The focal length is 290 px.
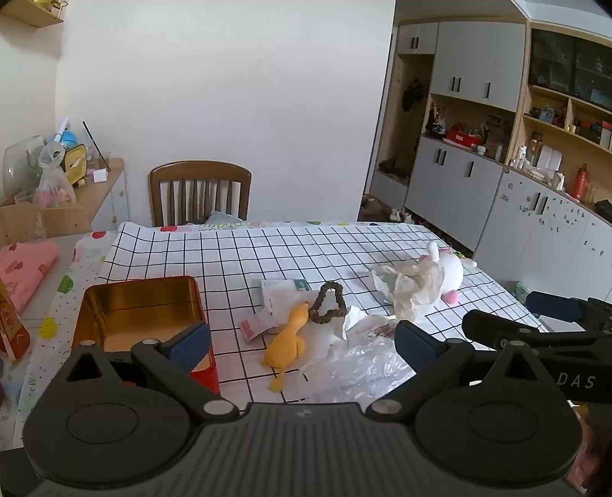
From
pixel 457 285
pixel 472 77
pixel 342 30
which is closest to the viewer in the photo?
pixel 457 285

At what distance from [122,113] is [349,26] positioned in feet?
3.769

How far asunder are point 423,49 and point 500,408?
10.684ft

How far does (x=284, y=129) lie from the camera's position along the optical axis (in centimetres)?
128.0

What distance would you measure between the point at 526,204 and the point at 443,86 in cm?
134.8

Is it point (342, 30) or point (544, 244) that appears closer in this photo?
point (342, 30)

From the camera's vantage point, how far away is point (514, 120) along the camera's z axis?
1602 mm

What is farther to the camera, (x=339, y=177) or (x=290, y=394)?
(x=339, y=177)

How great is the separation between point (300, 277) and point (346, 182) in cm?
113.7

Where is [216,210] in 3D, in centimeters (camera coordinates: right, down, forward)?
(-39.3, -19.9, 124.7)

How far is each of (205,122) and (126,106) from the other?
0.376 meters

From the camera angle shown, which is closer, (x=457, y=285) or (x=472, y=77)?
(x=457, y=285)

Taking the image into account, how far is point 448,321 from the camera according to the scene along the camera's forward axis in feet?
1.600

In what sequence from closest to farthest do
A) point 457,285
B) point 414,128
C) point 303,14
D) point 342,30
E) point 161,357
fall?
point 161,357, point 457,285, point 303,14, point 342,30, point 414,128

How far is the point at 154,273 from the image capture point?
0.497m

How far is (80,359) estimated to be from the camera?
66 millimetres

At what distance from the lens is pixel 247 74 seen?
107.3cm

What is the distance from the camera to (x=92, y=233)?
1.894ft

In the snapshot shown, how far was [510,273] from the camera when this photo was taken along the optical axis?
1821mm

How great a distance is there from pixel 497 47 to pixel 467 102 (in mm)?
643

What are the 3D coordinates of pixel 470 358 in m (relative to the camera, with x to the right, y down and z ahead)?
(0.054, 0.034, 0.077)

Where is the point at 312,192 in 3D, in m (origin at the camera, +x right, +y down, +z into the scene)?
(0.051, -0.335, 1.518)

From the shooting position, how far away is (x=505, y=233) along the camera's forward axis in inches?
72.24
